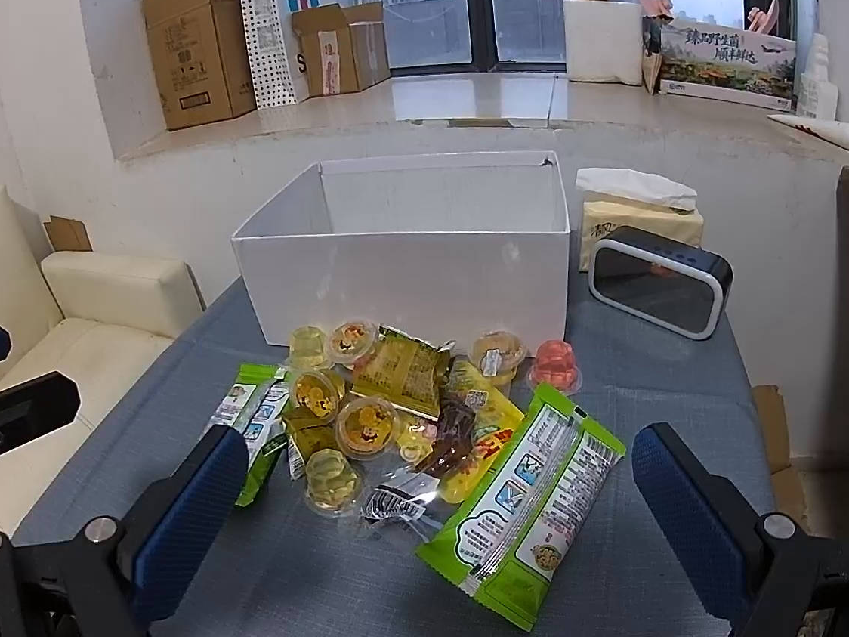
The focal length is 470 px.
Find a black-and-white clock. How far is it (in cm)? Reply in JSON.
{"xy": [660, 283], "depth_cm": 38.5}
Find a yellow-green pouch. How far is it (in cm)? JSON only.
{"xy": [402, 373], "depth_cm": 32.7}
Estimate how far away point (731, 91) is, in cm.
71.1
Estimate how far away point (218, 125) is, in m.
0.890
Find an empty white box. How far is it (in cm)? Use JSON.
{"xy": [406, 255], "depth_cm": 35.2}
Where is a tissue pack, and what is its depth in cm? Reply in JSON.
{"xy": [642, 208], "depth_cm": 44.0}
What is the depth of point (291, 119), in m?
0.775
